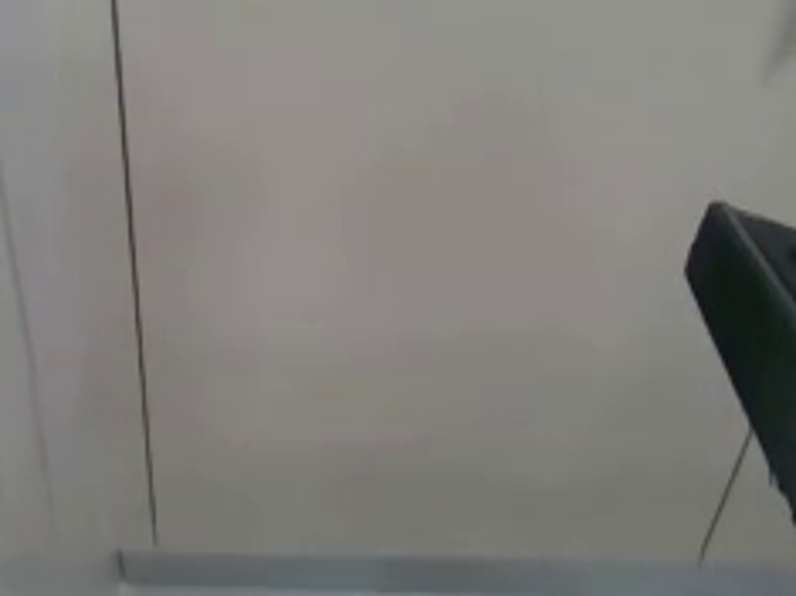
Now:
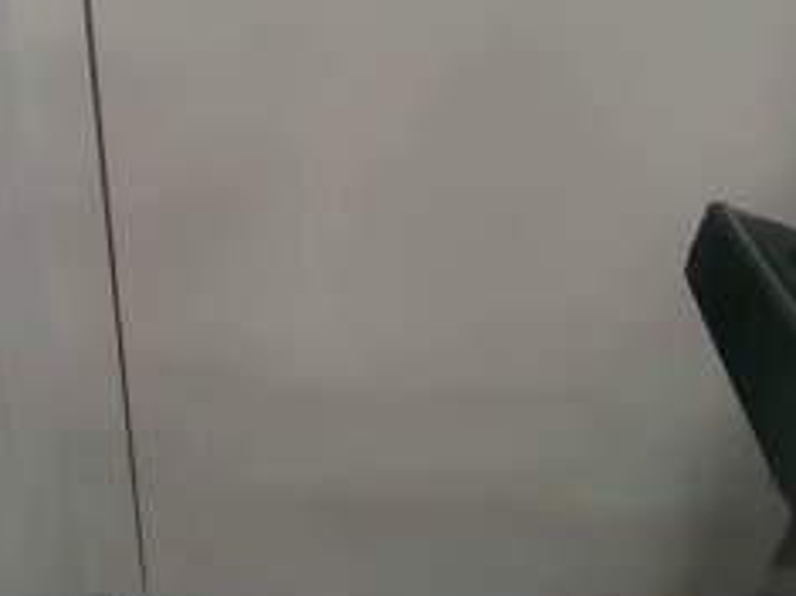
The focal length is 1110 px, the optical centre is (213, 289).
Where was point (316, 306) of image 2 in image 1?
[307, 286]
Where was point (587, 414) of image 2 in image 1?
[546, 384]
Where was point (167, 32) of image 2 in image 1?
[179, 51]
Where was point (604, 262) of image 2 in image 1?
[555, 248]
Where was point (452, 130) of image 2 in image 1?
[420, 134]
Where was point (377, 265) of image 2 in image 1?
[359, 251]
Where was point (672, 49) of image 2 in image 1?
[605, 65]
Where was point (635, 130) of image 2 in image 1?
[576, 134]
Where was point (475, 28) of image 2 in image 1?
[438, 48]
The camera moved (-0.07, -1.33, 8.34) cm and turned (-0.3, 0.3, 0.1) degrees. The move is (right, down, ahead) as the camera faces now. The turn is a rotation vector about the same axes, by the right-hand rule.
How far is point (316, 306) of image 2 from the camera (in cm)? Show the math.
Same point in image 1: (307, 286)
Lens distortion: small
Without the rotation = (307, 286) rotated by (0.3, -0.3, -0.1) degrees = (301, 280)
Shift in y = 280 − 306 = -26 px
Pixels from centre = 280 − 289 = -9 px
Depth = (focal length × move down − pixels from centre × move ahead) ÷ shift = (1110 × (-1.33) − (-9) × 8.34) ÷ (-26) = (-1476.3 − (-75.06)) ÷ (-26) = -1401.24 ÷ (-26) = 53.9 cm
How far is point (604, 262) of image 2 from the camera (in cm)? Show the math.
Same point in image 1: (555, 248)
Lens distortion: small
Without the rotation = (555, 248) rotated by (0.3, -0.3, -0.1) degrees = (549, 242)
Shift in x = 549 − 604 = -55 px
Pixels from centre = 549 − 213 = 336 px
Depth = (focal length × move right − pixels from centre × move ahead) ÷ shift = (1110 × (-0.07) − 336 × 8.34) ÷ (-55) = (-77.7 − 2802.24) ÷ (-55) = -2879.94 ÷ (-55) = 52.4 cm
